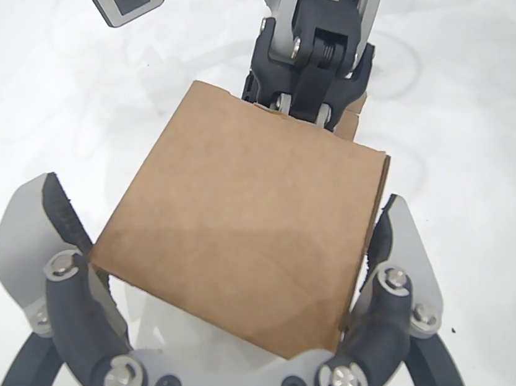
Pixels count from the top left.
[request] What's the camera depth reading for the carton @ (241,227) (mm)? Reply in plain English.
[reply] Approximately 95 mm.
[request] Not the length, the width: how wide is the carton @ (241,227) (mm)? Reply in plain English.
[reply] It measures about 80 mm.
